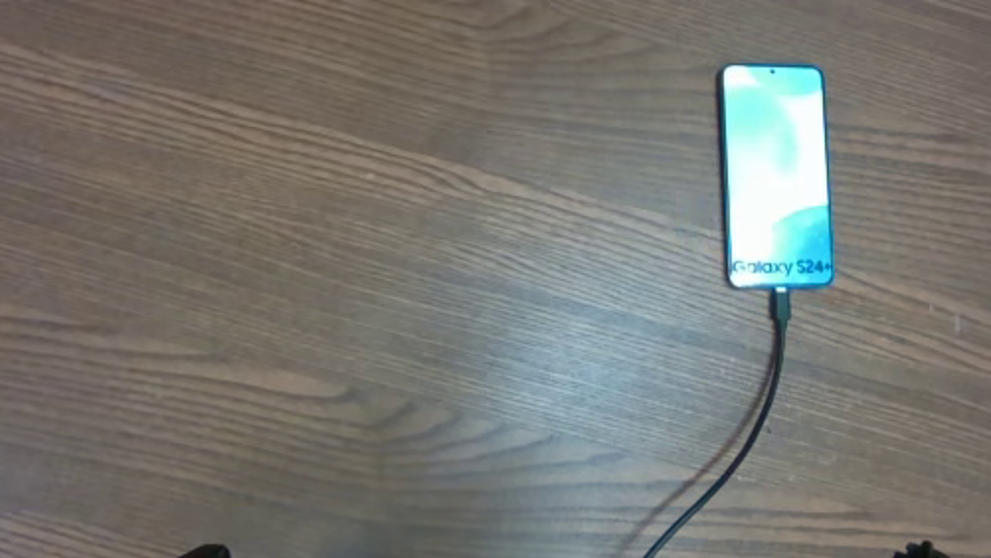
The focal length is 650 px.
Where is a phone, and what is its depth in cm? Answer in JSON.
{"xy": [780, 256], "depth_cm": 43.8}
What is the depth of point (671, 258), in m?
0.439
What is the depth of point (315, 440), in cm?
40.8
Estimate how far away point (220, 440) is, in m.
0.403
